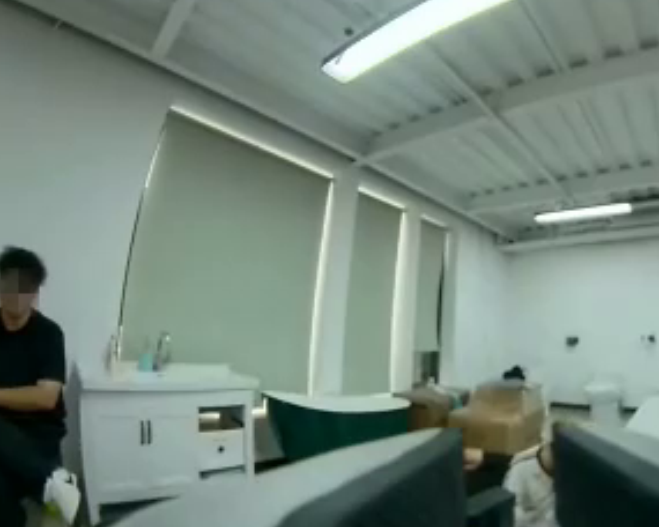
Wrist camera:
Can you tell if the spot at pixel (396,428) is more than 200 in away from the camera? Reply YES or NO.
NO
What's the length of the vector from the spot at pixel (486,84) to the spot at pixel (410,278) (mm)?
Roughly 2121 mm.
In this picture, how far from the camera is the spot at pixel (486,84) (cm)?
The depth is 207.9 cm.
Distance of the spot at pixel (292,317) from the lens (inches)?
119.8 in from the camera.
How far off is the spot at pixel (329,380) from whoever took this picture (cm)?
About 299.3 cm.
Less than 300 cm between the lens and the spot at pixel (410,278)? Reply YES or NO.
NO
